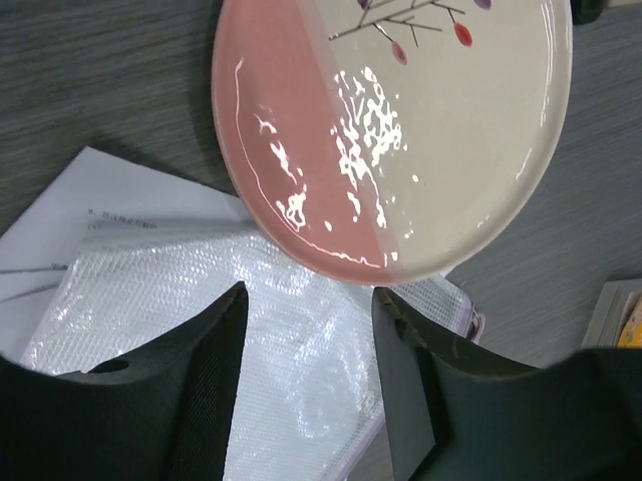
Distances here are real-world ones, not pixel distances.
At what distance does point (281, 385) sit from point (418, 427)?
0.610ft

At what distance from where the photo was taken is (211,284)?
0.211 meters

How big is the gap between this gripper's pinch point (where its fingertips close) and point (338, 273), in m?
0.080

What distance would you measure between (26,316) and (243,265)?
0.346ft

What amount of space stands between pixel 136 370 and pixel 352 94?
176 mm

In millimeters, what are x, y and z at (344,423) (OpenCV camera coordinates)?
(17, 134, 290)

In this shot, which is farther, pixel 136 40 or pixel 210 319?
pixel 136 40

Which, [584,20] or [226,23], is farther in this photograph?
[584,20]

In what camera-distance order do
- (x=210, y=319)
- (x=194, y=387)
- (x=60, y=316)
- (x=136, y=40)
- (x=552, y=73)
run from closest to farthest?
(x=194, y=387) < (x=210, y=319) < (x=136, y=40) < (x=60, y=316) < (x=552, y=73)

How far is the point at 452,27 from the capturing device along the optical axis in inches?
8.15

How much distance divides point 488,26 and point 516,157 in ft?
0.267

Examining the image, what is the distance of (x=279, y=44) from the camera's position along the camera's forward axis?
184 mm

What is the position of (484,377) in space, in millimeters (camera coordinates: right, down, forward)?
(25, 20, 59)

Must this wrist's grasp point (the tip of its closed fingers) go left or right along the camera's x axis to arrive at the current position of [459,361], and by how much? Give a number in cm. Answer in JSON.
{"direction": "right", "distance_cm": 3.0}

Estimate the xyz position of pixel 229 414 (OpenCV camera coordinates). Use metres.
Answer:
(-0.027, 0.050, 0.114)

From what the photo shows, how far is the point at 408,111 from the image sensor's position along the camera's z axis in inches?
8.57

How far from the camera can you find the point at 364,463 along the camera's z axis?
32.2 centimetres

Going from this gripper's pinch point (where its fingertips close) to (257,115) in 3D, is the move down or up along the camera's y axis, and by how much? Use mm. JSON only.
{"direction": "up", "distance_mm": 80}

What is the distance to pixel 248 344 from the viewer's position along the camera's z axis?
230 mm

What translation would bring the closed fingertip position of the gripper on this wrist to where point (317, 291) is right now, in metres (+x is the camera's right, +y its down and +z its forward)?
(0.001, 0.011, 0.086)

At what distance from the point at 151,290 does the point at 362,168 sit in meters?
0.128

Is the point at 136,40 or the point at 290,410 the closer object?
the point at 136,40

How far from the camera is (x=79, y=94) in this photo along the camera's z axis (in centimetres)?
16.8

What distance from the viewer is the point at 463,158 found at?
239mm

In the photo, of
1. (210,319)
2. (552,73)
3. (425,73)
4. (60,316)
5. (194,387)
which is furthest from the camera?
(552,73)

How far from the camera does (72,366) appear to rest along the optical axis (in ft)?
0.650

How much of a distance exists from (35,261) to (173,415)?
15.3 centimetres
